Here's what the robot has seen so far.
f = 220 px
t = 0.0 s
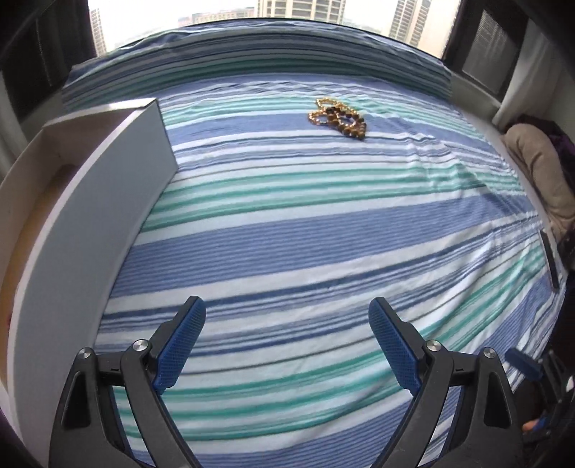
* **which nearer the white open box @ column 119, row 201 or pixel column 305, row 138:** The white open box @ column 119, row 201.
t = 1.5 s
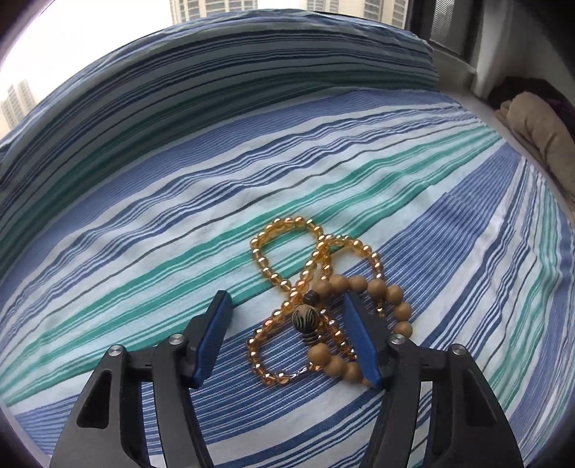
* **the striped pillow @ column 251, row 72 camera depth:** 21 centimeters.
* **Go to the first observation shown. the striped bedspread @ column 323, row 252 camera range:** 21 centimeters.
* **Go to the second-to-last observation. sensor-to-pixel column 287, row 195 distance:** 23 centimeters.
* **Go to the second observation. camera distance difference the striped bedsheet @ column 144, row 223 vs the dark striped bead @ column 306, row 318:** 5 centimeters.
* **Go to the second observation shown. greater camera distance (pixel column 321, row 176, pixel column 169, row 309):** Pixel column 321, row 176.
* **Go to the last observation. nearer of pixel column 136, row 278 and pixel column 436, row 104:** Pixel column 136, row 278.
